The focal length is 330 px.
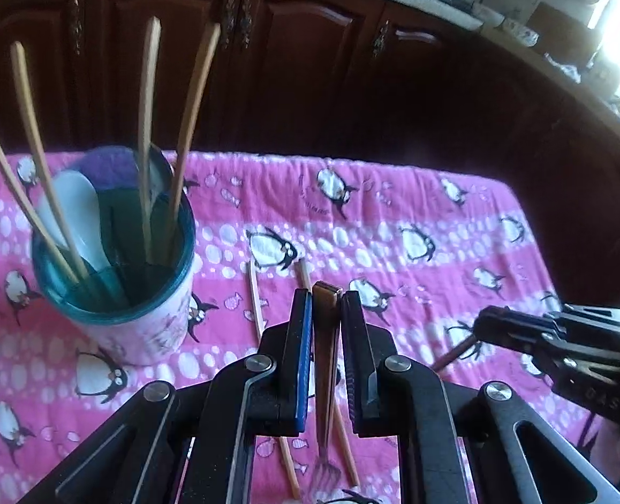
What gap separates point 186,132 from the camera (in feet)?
0.608

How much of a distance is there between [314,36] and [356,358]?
91.2 cm

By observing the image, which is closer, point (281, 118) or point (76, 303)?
point (76, 303)

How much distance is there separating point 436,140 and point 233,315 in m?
1.115

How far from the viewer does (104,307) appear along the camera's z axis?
212mm

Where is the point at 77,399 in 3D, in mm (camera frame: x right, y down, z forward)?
(-199, 131, 210)

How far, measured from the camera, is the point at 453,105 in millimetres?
1023

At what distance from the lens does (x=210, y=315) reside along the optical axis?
30.1 cm

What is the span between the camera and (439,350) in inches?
12.96

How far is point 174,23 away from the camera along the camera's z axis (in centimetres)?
61.4

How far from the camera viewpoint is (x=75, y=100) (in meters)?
0.660

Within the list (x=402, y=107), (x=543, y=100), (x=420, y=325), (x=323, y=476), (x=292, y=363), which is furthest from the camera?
(x=402, y=107)

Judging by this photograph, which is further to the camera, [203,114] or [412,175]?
[203,114]

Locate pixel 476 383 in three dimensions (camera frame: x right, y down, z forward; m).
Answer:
(0.181, 0.149, 0.312)

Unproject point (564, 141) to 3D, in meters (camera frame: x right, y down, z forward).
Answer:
(0.704, -0.291, 0.676)

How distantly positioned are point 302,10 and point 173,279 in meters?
0.814

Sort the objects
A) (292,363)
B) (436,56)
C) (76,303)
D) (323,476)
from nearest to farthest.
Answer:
(292,363)
(76,303)
(323,476)
(436,56)

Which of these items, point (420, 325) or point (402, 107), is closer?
point (420, 325)

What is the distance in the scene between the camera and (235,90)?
83.0 cm

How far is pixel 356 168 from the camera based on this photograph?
408 mm

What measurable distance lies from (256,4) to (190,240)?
0.742 m

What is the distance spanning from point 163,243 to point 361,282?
0.222m

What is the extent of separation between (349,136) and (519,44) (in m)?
0.671
